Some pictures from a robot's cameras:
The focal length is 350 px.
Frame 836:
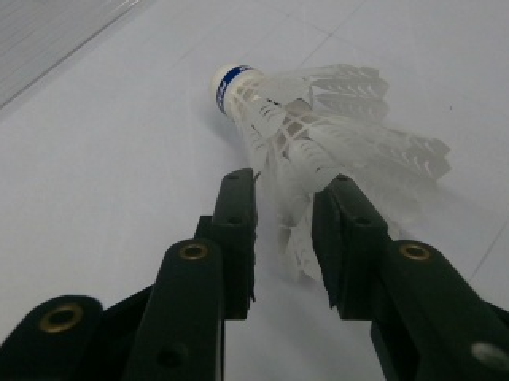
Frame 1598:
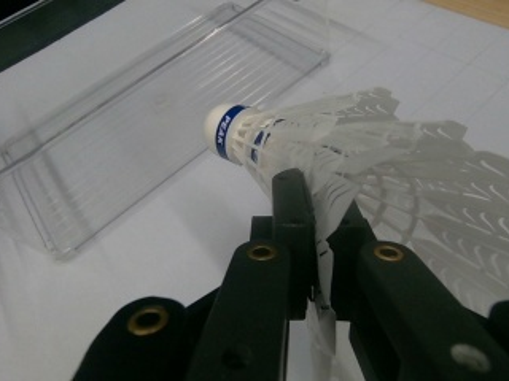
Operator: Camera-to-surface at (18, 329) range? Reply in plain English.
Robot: Maybe 21.3 cm.
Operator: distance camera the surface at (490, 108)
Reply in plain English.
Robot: 21.6 cm.
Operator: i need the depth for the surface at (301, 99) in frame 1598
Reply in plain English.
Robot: It's 26.2 cm away.
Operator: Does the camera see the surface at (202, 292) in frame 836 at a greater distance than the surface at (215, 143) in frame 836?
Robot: No.
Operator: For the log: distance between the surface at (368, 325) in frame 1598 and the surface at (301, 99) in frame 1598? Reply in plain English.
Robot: Straight line: 21.7 cm.
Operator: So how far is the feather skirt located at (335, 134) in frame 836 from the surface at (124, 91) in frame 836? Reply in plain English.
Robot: It's about 13.3 cm.
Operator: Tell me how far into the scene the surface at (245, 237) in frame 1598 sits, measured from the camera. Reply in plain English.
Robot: Somewhere near 20.9 cm.
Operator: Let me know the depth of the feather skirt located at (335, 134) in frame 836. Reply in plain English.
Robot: Somewhere near 11.7 cm.
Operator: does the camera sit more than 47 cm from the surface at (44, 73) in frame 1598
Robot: No.
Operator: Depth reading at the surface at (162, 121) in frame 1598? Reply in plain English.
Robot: That's 28.3 cm.
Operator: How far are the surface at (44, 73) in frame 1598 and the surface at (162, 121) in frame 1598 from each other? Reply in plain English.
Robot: My estimate is 18.0 cm.
